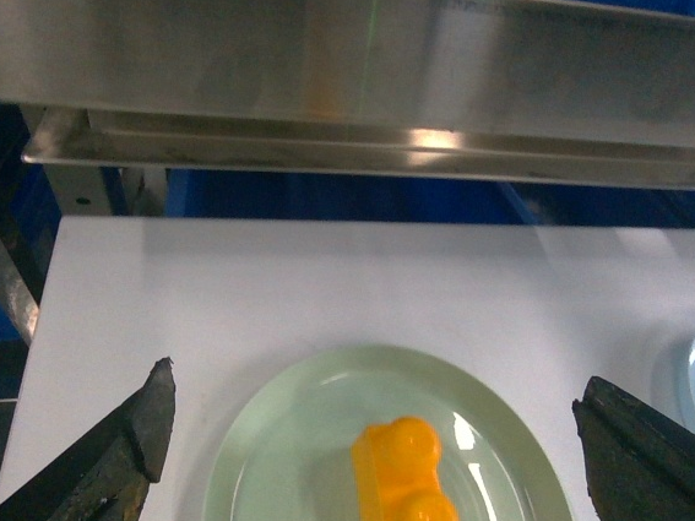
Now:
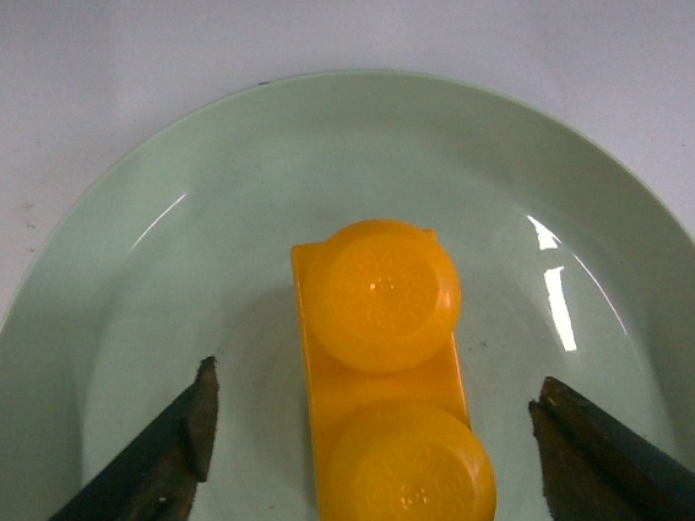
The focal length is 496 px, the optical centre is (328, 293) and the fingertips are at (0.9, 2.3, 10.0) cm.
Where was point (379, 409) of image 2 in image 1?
[410, 494]
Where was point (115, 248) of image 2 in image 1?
[259, 423]
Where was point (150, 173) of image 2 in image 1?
[280, 387]
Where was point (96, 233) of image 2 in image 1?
[253, 415]
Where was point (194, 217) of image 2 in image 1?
[295, 409]
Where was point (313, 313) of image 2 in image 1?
[388, 450]
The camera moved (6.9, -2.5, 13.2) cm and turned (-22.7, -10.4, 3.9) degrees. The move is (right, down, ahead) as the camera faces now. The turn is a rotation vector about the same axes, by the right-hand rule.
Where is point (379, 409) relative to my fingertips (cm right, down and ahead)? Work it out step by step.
Match in image 1: (410, 494)
Lens distortion: small
Without the rotation = (410, 494) rotated by (22.7, 10.4, -3.9) degrees = (504, 283)
Disparity in y = 283 - 409 = -126 px
Pixels from centre = 283 - 293 = -10 px
Depth = (focal length * move down - pixels from centre * move ahead) / disparity = (496 * (-2.5) - (-10) * 13.2) / (-126) = (-1240 - (-132)) / (-126) = -1108 / (-126) = 8.8 cm
Right of the camera = (x - centre x) * depth / focal length = (379 - 328) * 8.8 / 496 = 0.9 cm
Down from the camera = (y - centre y) * depth / focal length = (409 - 293) * 8.8 / 496 = 2.1 cm
Offset = (right, down, depth) - fingertips = (0.9, 2.1, 8.8) - (0.9, 2.3, 10.0) = (0.0, -0.2, -1.2) cm
Would closing now pinch that exact spot? yes
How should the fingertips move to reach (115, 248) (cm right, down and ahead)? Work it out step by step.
Match in image 1: (259, 423)
Lens distortion: small
Without the rotation = (259, 423) rotated by (22.7, 10.4, -3.9) degrees = (353, 224)
Disparity in x = 353 - 115 = 238 px
Pixels from centre = 353 - 328 = 25 px
Depth = (focal length * move right - pixels from centre * move ahead) / disparity = (496 * 6.9 - 25 * 13.2) / 238 = (3422.4 - 330) / 238 = 3092.4 / 238 = 13.0 cm
Right of the camera = (x - centre x) * depth / focal length = (115 - 328) * 13.0 / 496 = -5.6 cm
Down from the camera = (y - centre y) * depth / focal length = (248 - 293) * 13.0 / 496 = -1.2 cm
Offset = (right, down, depth) - fingertips = (-5.6, -1.2, 13.0) - (0.9, 2.3, 10.0) = (-6.5, -3.5, 3.0) cm
Would closing now pinch that exact spot? no
